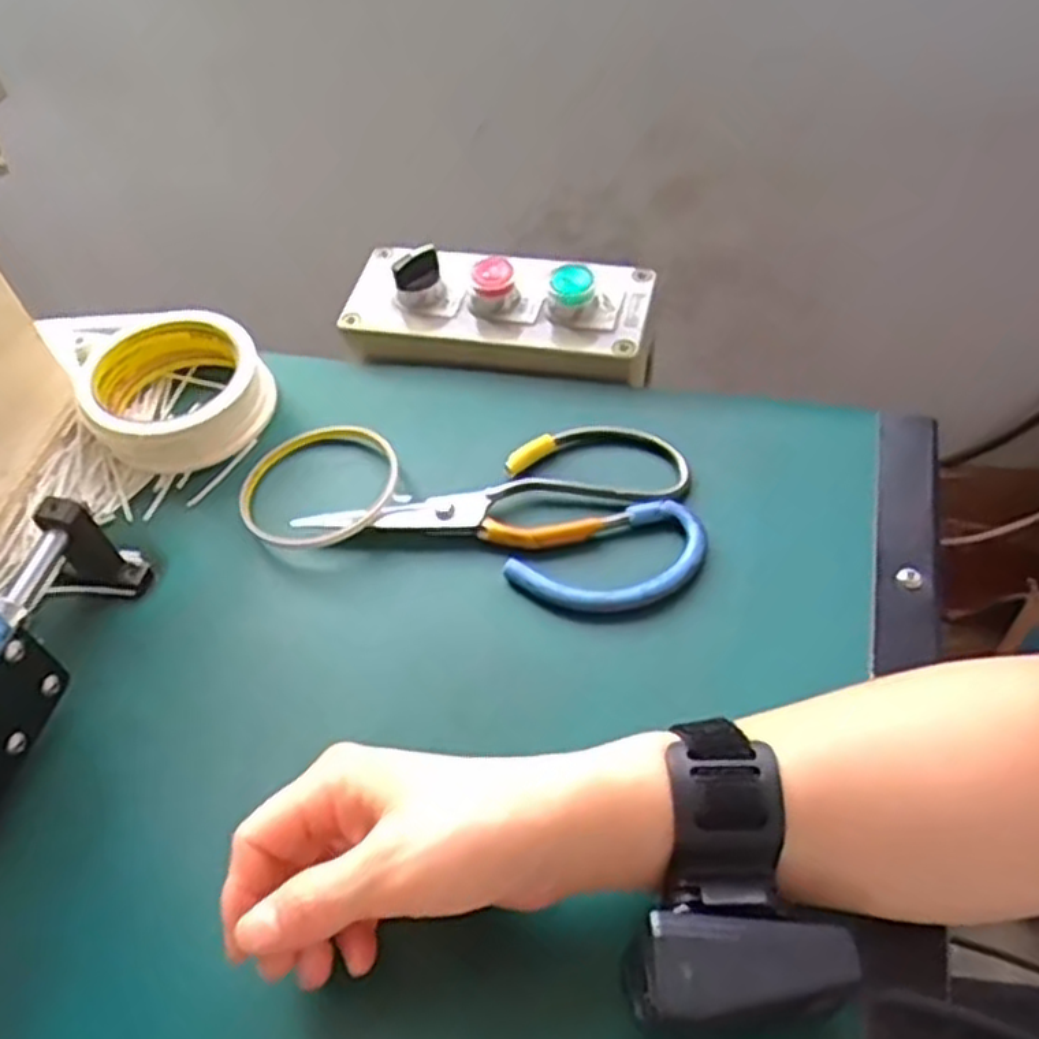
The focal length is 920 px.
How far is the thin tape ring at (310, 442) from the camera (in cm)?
46.5
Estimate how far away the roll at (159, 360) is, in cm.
50.0
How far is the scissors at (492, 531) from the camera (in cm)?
45.0
